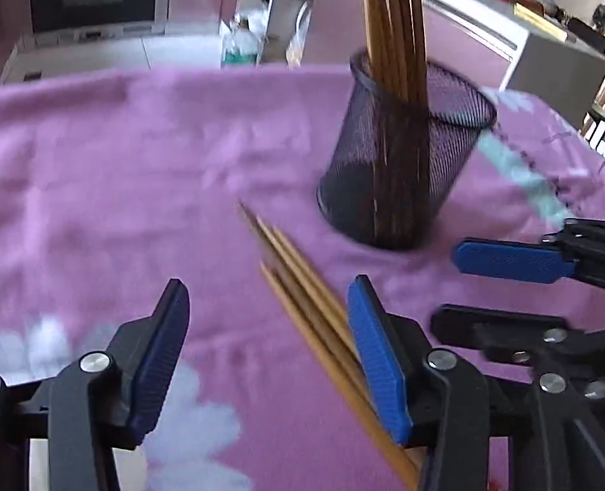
Order the spot at pixel 433,240 and the pink cloth @ 43,189 by distance to the camera: which is closest? Use a full sentence. When the spot at pixel 433,240 and the pink cloth @ 43,189 are compared by distance to the camera, the closer is the pink cloth @ 43,189.
Distance of the spot at pixel 115,159 from camera < 3.7 inches? True or false? false
From the camera, how far is the spot at pixel 465,30, in inches? A rough figure will do. Use a full sentence. From the lens, the spot at pixel 465,30 is about 28 inches away.
